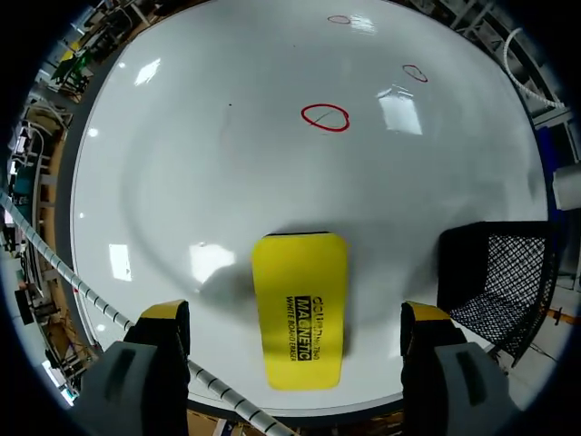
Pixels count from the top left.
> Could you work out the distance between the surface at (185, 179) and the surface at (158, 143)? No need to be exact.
5 cm
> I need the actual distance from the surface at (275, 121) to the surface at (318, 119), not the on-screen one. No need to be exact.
3 cm
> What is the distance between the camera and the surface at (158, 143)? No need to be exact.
12 cm
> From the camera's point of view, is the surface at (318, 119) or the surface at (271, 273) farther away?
the surface at (318, 119)
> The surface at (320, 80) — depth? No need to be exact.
12 cm
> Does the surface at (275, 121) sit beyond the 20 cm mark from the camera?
no
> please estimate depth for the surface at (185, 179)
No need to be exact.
12 cm
